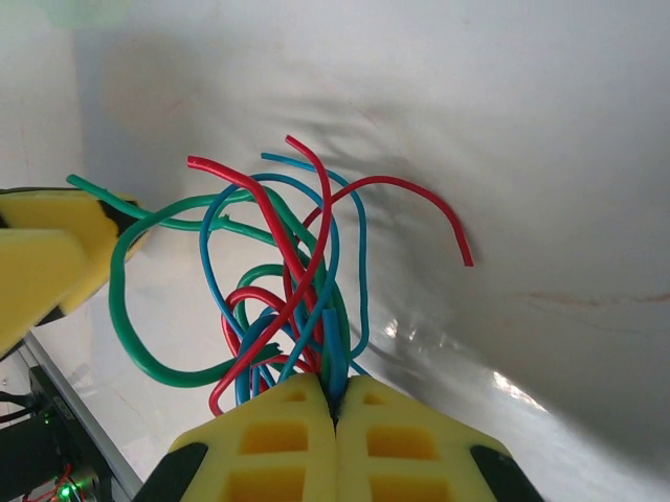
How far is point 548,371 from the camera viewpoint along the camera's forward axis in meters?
0.09

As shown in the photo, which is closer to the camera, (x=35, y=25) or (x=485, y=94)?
(x=485, y=94)

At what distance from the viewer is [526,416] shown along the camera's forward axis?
0.10 m

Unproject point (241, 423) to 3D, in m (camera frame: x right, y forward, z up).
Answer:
(-0.016, 0.070, -0.029)

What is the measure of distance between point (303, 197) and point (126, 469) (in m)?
0.29

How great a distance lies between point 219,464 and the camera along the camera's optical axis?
0.06 meters

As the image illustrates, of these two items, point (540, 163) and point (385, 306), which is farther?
point (385, 306)

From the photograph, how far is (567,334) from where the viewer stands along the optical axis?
8.8cm

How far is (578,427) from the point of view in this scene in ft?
0.29

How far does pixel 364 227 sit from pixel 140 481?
0.931 feet

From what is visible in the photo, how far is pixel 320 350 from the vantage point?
8.8 cm

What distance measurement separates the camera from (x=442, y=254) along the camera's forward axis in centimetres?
10.6

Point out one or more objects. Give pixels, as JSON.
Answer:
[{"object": "cables", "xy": [283, 263]}]

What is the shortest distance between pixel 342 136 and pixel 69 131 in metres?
0.25

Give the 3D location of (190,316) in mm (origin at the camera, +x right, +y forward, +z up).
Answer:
(-70, 202, -32)

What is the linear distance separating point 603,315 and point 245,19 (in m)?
0.14

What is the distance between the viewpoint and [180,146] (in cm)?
18.4

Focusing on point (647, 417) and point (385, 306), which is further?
point (385, 306)
